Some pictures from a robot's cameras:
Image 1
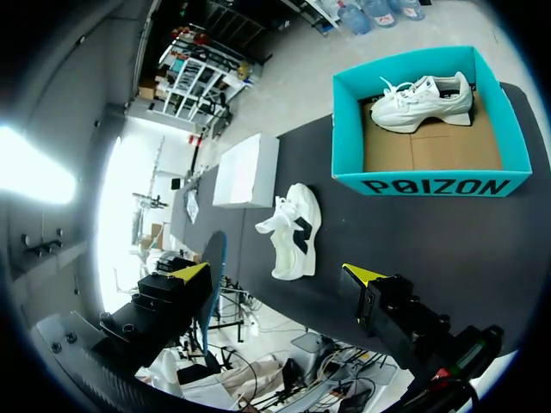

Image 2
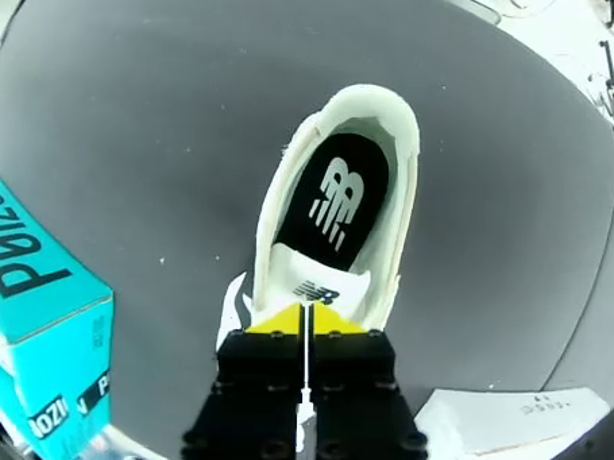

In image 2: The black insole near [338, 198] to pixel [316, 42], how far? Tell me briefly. The distance is about 15.2cm.
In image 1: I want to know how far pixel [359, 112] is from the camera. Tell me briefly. Estimated at 44.4cm.
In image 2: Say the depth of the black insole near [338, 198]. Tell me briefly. 18.6cm from the camera.
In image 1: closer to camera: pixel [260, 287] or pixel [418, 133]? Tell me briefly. That's pixel [418, 133].
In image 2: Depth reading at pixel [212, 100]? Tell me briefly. Pixel [212, 100] sits about 22.9cm away.
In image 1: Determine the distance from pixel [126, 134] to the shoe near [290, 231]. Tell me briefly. About 525.8cm.
